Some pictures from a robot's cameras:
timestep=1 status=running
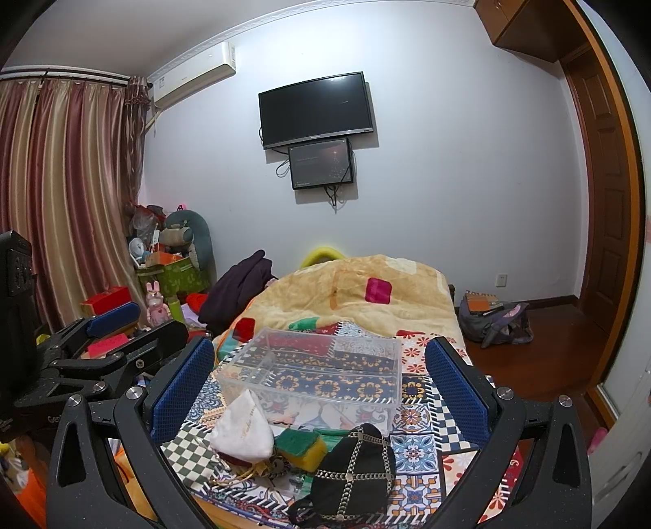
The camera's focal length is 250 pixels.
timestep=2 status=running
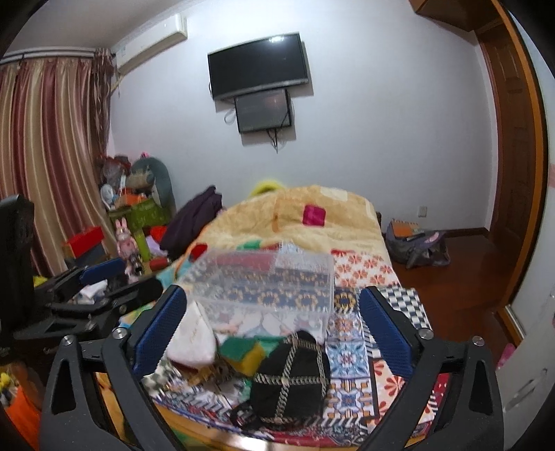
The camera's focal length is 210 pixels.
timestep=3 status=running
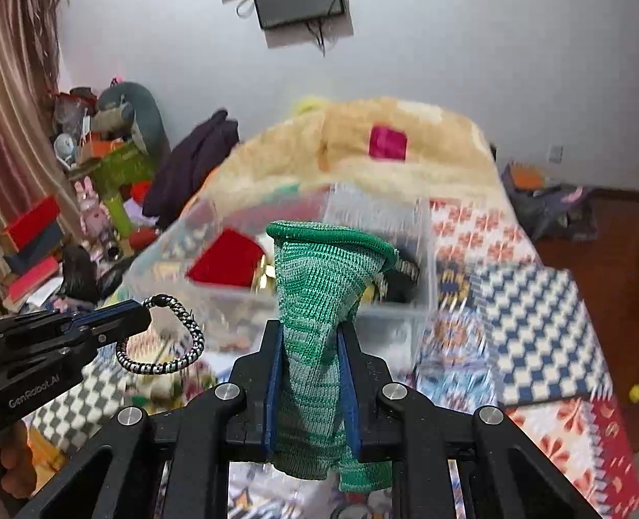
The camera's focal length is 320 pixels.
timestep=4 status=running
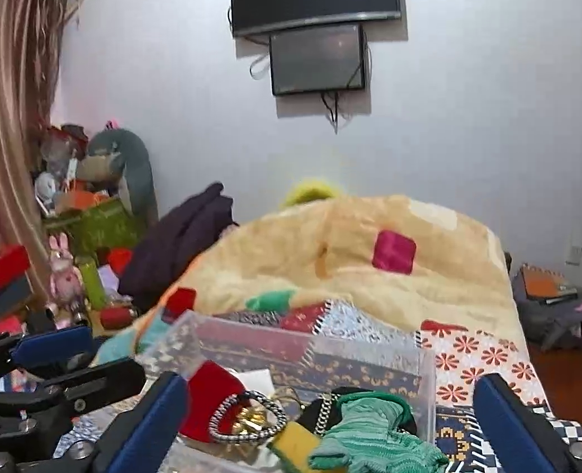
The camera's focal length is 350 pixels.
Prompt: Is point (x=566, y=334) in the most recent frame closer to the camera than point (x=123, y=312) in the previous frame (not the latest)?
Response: no

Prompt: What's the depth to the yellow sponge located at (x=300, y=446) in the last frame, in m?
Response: 0.20

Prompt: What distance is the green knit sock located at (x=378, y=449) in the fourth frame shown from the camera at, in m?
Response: 0.16

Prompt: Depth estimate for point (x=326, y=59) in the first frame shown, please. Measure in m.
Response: 1.28

